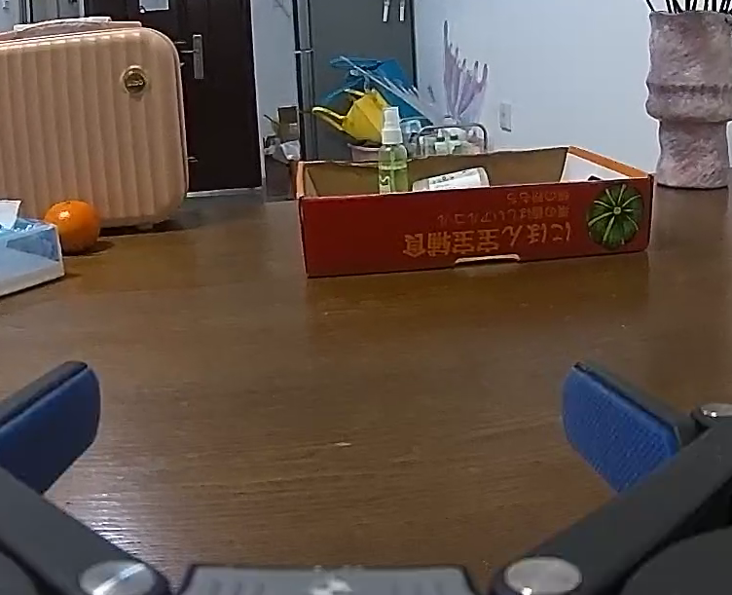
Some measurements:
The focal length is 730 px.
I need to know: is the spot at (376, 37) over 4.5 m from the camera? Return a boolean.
false
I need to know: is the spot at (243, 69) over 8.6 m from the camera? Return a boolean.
false
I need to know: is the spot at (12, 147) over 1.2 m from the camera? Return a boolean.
false
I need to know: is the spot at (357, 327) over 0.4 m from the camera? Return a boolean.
true
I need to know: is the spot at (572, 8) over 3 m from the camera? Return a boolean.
false
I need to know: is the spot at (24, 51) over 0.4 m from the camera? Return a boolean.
true
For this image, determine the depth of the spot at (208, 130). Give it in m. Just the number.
5.02
